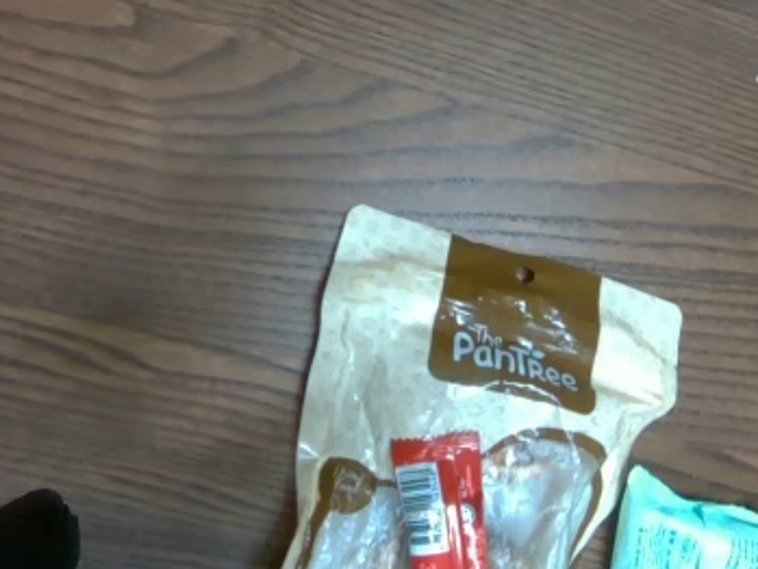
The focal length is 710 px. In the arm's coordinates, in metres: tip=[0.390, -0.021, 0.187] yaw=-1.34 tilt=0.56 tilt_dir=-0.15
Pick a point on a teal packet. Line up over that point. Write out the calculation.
Teal packet: at (711, 544)
Where the gripper would land: (331, 399)
Error right in the picture ≈ 0.027 m
Error up in the picture ≈ 0.003 m
Picture right, in the arm's axes = (cos(yaw), sin(yaw)) = (cos(-1.34), sin(-1.34)) = (0.229, -0.973)
Picture up, in the arm's axes = (-sin(yaw), cos(yaw)) = (0.973, 0.229)
Move = error right × picture right + error up × picture up = 0.027 × (0.229, -0.973) + 0.003 × (0.973, 0.229) = (0.009, -0.026) m
Goal = tip + move = (0.390, -0.021) + (0.009, -0.026) = (0.399, -0.047) m
Distance to move = √(0.009² + (-0.026)²) = 0.028 m
Lined up to begin with (within 0.02 m)? 0.028 ≥ 0.02, so no
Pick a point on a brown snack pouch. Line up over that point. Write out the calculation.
Brown snack pouch: at (485, 342)
Where the gripper would land: (331, 399)
Error right in the picture ≈ 0.058 m
Error up in the picture ≈ 0.022 m
Picture right, in the arm's axes = (cos(yaw), sin(yaw)) = (cos(-1.34), sin(-1.34)) = (0.229, -0.973)
Picture up, in the arm's axes = (-sin(yaw), cos(yaw)) = (0.973, 0.229)
Move = error right × picture right + error up × picture up = 0.058 × (0.229, -0.973) + 0.022 × (0.973, 0.229) = (0.035, -0.051) m
Goal = tip + move = (0.390, -0.021) + (0.035, -0.051) = (0.425, -0.072) m
Distance to move = √(0.035² + (-0.051)²) = 0.062 m
Lined up to begin with (within 0.02 m)? 0.062 ≥ 0.02, so no
